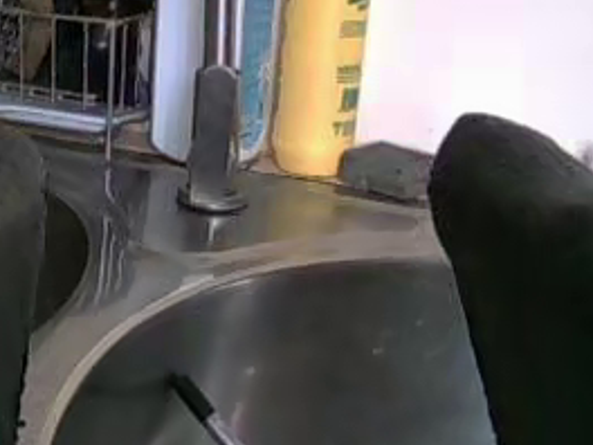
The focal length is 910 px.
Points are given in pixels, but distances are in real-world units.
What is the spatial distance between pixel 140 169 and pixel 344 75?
131 millimetres

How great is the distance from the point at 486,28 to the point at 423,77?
0.04 metres

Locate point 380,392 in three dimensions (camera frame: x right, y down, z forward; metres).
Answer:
(0.037, 0.076, 0.443)

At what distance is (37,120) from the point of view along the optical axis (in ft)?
1.77

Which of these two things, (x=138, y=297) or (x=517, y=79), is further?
(x=517, y=79)

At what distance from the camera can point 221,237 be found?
1.487 ft

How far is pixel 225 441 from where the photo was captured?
0.38m

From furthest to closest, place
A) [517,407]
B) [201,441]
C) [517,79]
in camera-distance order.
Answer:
1. [517,79]
2. [201,441]
3. [517,407]

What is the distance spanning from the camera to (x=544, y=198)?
8.4 centimetres

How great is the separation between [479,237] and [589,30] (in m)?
0.46

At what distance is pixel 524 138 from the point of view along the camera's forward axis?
0.10m

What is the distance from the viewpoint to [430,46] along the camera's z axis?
541 millimetres

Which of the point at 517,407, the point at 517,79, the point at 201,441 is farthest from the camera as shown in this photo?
the point at 517,79

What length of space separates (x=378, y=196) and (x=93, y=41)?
0.628 ft

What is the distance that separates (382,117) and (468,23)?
75mm

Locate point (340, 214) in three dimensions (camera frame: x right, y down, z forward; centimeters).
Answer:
(2.2, -0.6, 49.9)

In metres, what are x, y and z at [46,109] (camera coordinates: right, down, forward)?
(-0.153, -0.069, 0.537)

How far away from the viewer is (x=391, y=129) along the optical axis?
1.833 feet

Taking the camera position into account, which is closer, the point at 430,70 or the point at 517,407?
the point at 517,407

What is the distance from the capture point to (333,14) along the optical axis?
50.5cm

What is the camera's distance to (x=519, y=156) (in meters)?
0.09

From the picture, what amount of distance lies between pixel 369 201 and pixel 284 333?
12.7 cm
